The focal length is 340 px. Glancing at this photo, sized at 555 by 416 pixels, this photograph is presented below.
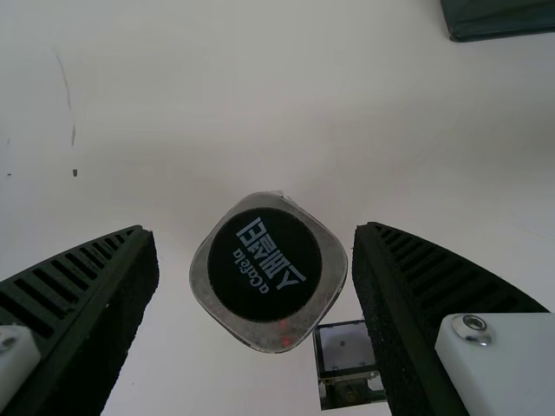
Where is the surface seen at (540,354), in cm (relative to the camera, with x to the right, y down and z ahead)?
(4.8, 2.8, 6.2)

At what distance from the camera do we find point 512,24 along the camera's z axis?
1.017ft

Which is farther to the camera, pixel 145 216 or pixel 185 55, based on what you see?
pixel 185 55

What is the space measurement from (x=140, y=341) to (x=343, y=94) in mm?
272

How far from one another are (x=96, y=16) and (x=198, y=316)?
0.305 meters

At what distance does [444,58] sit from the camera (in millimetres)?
317

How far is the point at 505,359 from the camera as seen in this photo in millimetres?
61

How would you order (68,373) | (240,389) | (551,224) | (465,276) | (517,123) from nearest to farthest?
(68,373) < (465,276) < (240,389) < (551,224) < (517,123)

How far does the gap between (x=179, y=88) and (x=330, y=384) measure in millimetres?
284

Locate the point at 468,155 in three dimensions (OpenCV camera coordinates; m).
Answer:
(0.168, -0.042, 0.296)

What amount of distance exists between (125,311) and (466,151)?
0.301 metres

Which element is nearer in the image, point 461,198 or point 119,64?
point 461,198

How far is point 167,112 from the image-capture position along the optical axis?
1.010ft

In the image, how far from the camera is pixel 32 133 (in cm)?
30.5

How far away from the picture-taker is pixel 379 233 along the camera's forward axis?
0.112m

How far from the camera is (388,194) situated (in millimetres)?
289

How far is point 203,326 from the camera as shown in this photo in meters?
0.267

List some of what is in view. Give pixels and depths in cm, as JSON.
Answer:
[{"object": "coffee bottle", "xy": [267, 269], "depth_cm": 11.2}]
